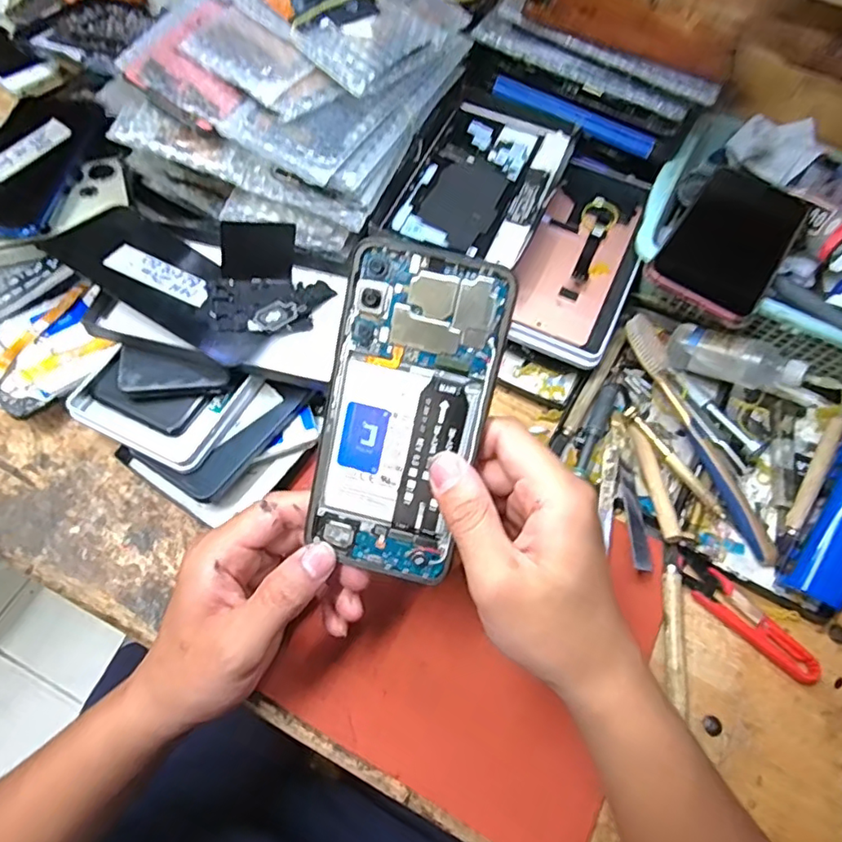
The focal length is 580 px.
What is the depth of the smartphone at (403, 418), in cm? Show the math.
Opposite edges: (440, 249), (361, 568)
Physical span across the line of sight ≈ 15.8 cm
Span in the image = √((440 − 361)² + (568 − 249)²) = 329 px
Distance from the camera = focal length × physical span ÷ span in the image = 580 × 15.8 ÷ 329 = 27.9 cm
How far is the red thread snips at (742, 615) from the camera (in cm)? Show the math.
Opposite edges: (681, 561), (815, 684)
Physical span across the line of sight ≈ 11.7 cm
Span in the image = √((815 − 681)² + (684 − 561)²) = 182 px
Distance from the camera = focal length × physical span ÷ span in the image = 580 × 11.7 ÷ 182 = 37.3 cm
